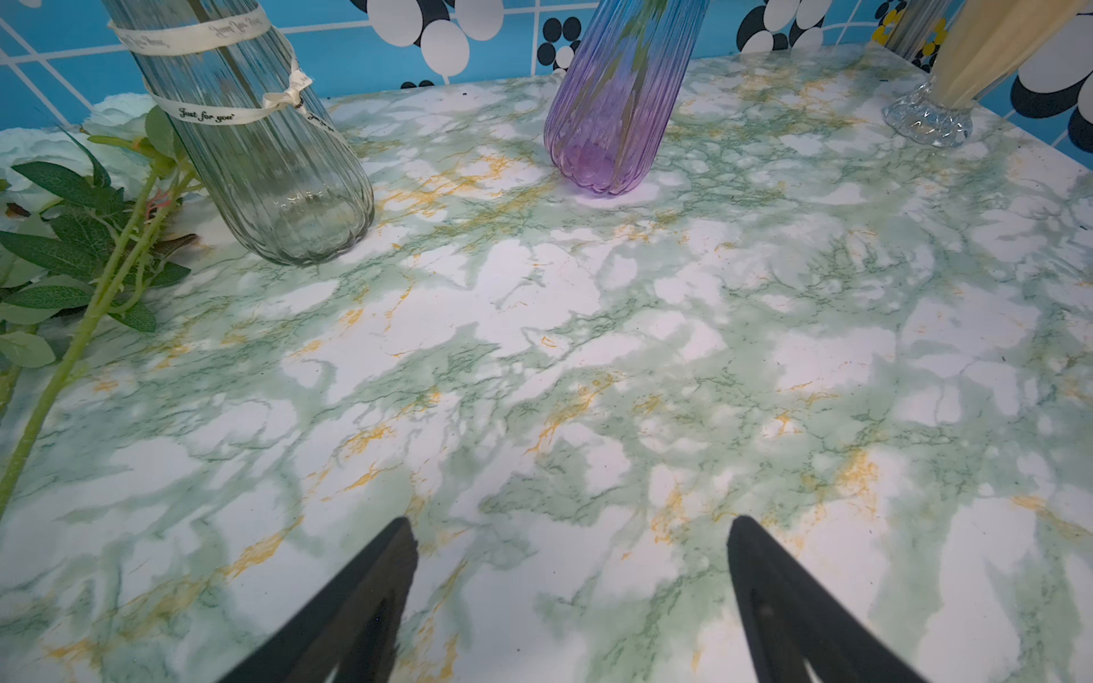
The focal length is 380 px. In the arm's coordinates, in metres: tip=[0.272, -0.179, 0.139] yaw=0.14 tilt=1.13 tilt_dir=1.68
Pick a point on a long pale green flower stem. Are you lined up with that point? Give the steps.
Long pale green flower stem: pixel (111, 274)
Going straight down, the gripper lands at: (550, 588)
Offset right in the image ≈ -0.299 m
Offset up in the image ≈ 0.161 m
Image right, in the arm's axes = (cos(yaw), sin(yaw)) = (cos(0.14), sin(0.14)) = (0.990, 0.140)
Image up, in the arm's axes = (-sin(yaw), cos(yaw)) = (-0.140, 0.990)
Move = offset right · image right + offset up · image up = -0.299 · (0.990, 0.140) + 0.161 · (-0.140, 0.990) = (-0.319, 0.118) m
New position = tip + move = (0.272, -0.179) + (-0.319, 0.118) = (-0.047, -0.061) m
Distance to move = √((-0.319)² + 0.118²) = 0.340 m
Lined up (within 0.02 m)? 0.340 ≥ 0.02, so no
